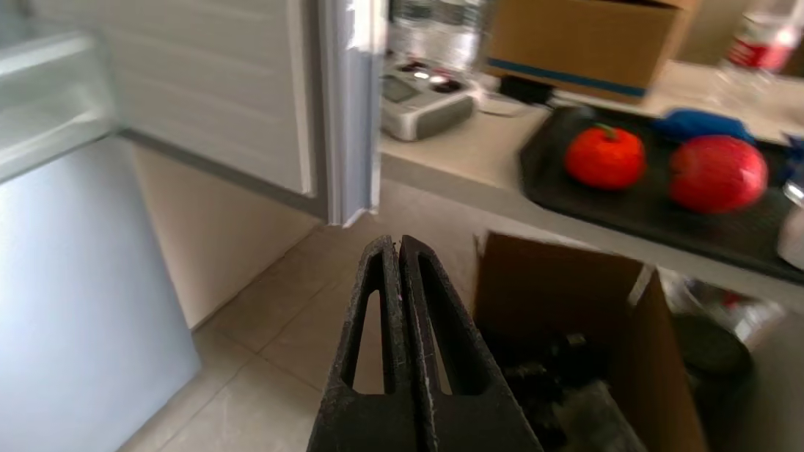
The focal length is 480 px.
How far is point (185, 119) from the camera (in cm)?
63.0
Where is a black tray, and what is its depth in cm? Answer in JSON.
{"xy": [734, 237], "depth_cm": 49.5}
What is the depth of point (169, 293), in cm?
114.7
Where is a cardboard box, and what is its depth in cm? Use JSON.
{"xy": [591, 46], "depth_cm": 73.3}
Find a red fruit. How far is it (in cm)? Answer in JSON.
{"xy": [718, 163], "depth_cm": 48.8}
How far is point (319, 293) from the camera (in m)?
1.641
